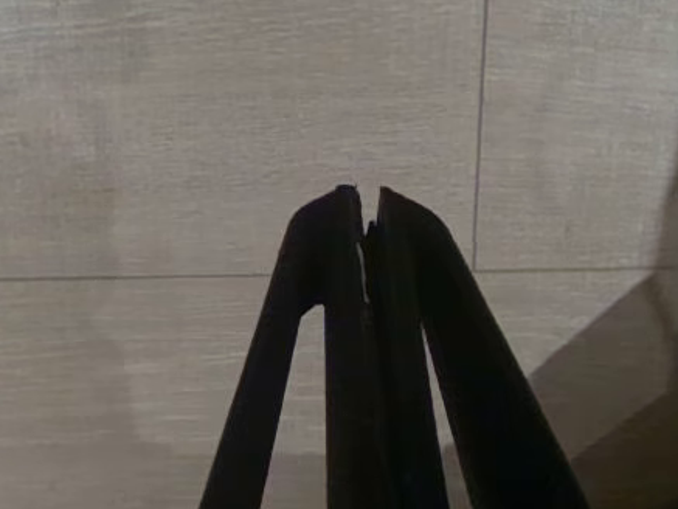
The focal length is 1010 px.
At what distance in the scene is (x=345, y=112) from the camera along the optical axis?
1.440 ft

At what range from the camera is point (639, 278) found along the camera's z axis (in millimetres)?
474

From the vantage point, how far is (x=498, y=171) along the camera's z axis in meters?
0.451

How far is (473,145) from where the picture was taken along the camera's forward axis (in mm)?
447

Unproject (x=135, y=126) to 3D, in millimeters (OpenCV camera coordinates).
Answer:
(-89, -56, 437)

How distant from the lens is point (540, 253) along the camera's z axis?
46.7cm

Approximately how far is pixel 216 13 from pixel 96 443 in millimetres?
221

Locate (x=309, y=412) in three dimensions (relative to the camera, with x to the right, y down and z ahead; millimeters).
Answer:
(-15, 76, 490)

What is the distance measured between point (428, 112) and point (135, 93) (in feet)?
0.415

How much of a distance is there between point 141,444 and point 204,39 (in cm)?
20.4

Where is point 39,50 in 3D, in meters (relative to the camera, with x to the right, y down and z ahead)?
(-0.127, -0.087, 0.423)

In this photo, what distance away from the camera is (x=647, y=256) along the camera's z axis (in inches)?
18.50

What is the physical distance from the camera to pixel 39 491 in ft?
1.662

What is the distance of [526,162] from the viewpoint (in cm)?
45.0

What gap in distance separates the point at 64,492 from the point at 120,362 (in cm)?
8.3

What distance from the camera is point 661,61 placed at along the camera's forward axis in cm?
43.6
